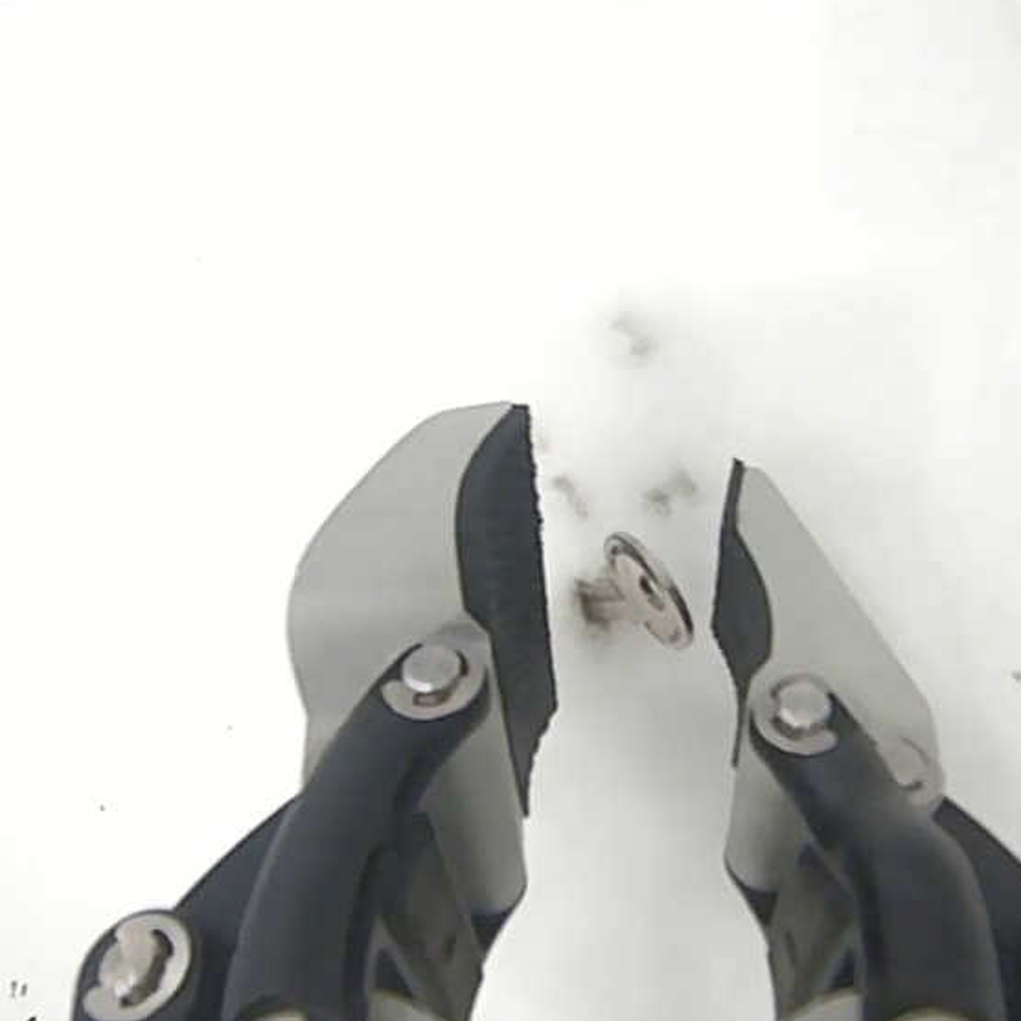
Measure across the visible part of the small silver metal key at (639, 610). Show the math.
Actual span ≈ 1.9 cm
Edge pixels: (596, 567), (678, 649)
Span in the image = √((678 - 596)² + (649 - 567)²) = 116 px
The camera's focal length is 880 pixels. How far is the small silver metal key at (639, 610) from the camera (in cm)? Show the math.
Depth = focal length · actual span / span in the image = 880 · 1.9 / 116 = 14.4 cm
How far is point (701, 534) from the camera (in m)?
0.144
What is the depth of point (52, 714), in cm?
18.6
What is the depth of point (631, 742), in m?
0.147
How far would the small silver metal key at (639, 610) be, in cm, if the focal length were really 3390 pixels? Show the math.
Depth = focal length · actual span / span in the image = 3390 · 1.9 / 116 = 55.5 cm
